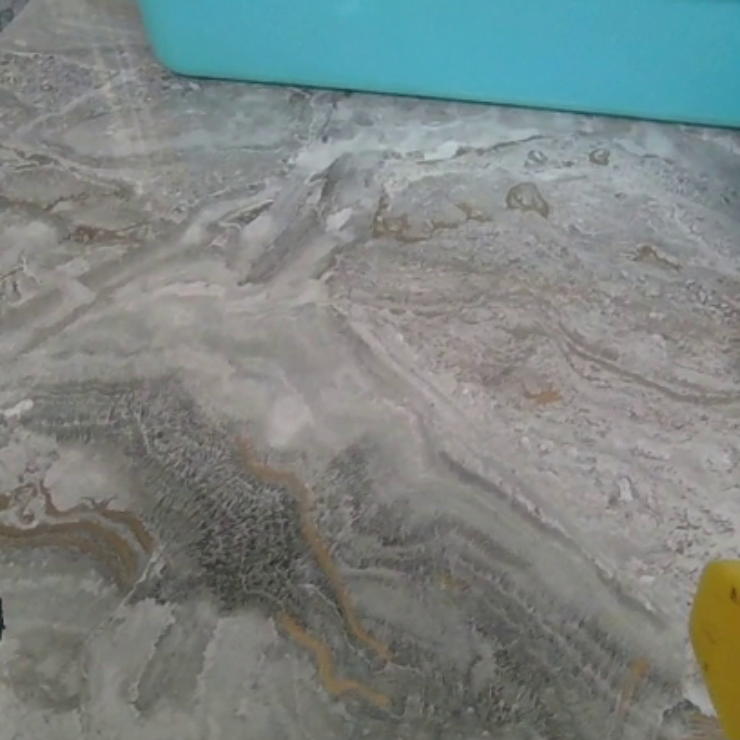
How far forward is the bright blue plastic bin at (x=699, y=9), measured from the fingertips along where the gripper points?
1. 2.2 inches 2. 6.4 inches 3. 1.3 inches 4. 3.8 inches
2.
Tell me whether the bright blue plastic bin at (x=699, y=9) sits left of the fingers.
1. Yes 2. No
2.
